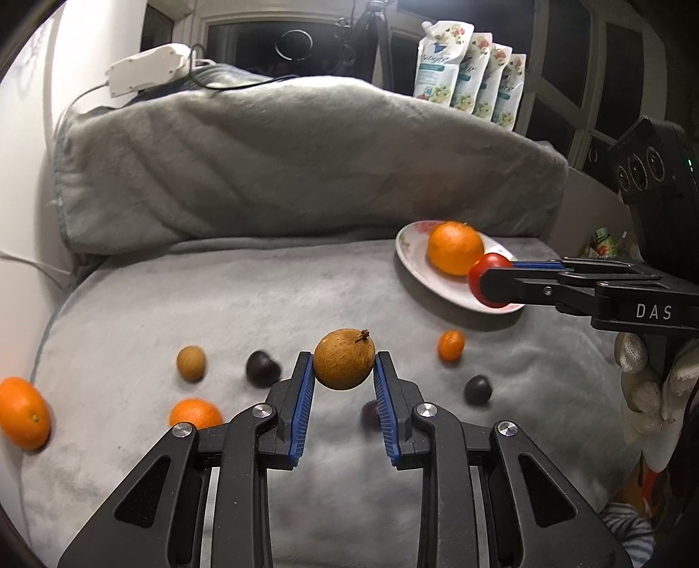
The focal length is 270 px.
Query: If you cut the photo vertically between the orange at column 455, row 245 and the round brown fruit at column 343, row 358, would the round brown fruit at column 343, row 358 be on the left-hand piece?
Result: yes
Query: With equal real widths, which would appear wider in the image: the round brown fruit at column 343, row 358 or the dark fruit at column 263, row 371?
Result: the round brown fruit
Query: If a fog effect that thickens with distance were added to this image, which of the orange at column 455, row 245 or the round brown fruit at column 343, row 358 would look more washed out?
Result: the orange
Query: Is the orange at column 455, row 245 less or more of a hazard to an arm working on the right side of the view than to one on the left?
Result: more
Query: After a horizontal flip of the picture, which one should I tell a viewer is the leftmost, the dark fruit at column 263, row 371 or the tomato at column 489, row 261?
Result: the tomato
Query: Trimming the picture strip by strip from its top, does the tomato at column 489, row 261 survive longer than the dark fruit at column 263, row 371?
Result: no
